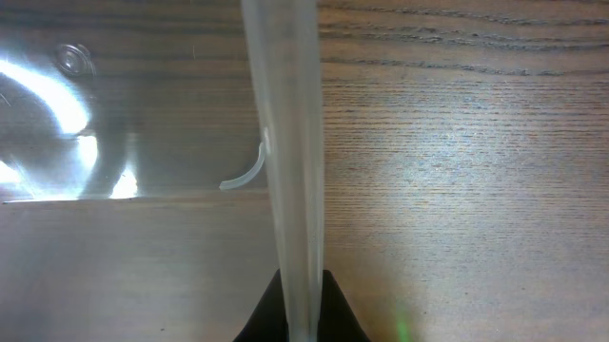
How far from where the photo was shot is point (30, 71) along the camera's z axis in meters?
0.135

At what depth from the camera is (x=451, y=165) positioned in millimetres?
166

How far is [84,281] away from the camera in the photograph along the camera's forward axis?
238 mm

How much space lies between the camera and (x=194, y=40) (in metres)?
0.127

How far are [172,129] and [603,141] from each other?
21.7cm

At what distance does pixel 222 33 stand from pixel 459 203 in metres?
0.158

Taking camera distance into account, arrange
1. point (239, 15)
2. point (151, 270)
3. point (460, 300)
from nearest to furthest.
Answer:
point (239, 15), point (151, 270), point (460, 300)

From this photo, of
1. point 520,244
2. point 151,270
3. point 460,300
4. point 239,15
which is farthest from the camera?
point 460,300

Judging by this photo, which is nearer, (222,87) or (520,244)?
(222,87)

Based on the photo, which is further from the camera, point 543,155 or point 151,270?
point 151,270

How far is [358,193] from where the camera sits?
7.03 inches

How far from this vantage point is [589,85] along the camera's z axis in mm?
137

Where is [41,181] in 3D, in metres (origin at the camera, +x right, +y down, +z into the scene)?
(-0.148, 0.007, 0.174)

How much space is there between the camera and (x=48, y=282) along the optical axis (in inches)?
9.41

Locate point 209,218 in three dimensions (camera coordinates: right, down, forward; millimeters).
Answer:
(-57, 31, 193)

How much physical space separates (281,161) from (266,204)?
0.035m

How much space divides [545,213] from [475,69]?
0.115 metres

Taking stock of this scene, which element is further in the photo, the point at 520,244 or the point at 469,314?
the point at 469,314

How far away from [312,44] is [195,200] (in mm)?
113

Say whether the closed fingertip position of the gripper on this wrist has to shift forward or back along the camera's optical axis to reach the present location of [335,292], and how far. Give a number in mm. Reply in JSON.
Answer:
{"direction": "back", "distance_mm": 19}

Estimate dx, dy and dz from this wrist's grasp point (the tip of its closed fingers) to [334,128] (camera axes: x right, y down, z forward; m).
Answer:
(0.016, -0.055, 0.057)

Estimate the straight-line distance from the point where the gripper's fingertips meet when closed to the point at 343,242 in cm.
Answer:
11.6

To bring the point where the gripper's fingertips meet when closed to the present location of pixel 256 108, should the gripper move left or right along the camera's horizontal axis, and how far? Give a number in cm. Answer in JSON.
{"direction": "left", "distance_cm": 2.1}

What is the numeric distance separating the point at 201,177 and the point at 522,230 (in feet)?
0.667

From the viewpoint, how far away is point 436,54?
0.425ft

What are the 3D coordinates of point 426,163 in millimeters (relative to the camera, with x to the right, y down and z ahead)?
(67, -3, 165)

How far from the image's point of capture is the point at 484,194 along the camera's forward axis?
17.8 centimetres
